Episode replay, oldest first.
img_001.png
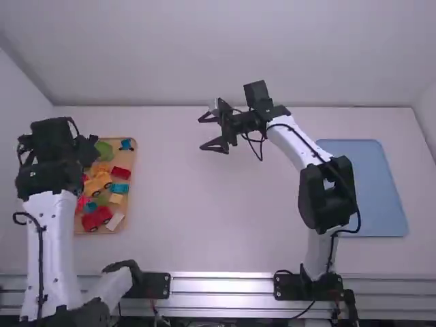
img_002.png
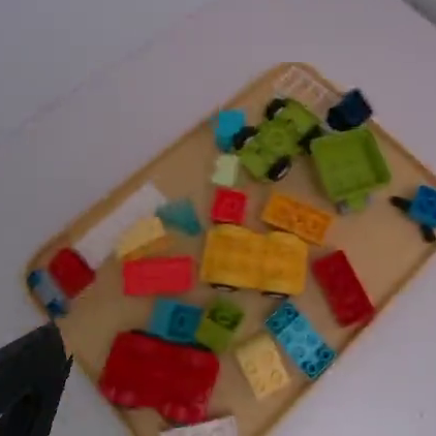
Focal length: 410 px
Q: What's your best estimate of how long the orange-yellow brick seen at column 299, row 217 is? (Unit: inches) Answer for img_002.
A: The estimated length of the orange-yellow brick seen at column 299, row 217 is 2.6 inches.
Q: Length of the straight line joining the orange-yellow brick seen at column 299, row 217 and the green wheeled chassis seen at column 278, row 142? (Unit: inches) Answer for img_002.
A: The distance of the orange-yellow brick seen at column 299, row 217 from the green wheeled chassis seen at column 278, row 142 is about 3.2 inches.
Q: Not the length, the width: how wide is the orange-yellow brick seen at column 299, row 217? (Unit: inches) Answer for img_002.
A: Measured across, the orange-yellow brick seen at column 299, row 217 comes to 1.3 inches.
